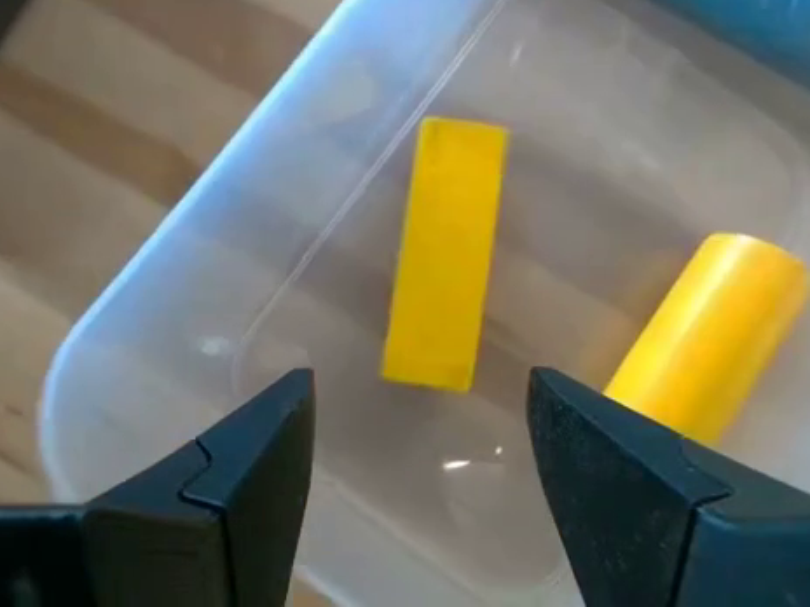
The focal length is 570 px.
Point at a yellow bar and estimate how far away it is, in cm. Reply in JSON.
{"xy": [461, 145], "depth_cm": 16.1}
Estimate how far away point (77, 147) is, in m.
0.179
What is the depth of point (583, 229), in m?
0.178
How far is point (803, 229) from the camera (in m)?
0.179
